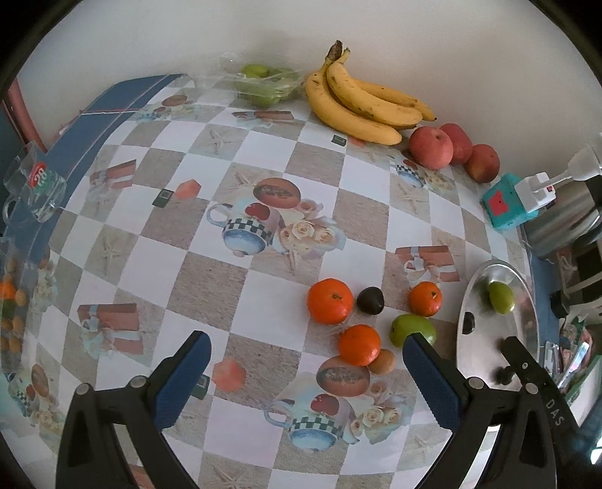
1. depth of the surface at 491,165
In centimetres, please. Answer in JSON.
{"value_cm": 30.0}
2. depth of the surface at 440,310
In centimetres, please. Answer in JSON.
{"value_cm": 23.8}
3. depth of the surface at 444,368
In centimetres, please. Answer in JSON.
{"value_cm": 7.5}
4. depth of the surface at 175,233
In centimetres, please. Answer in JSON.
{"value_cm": 21.6}
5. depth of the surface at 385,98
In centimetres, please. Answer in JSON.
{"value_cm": 28.1}
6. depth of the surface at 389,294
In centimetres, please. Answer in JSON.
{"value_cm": 23.4}
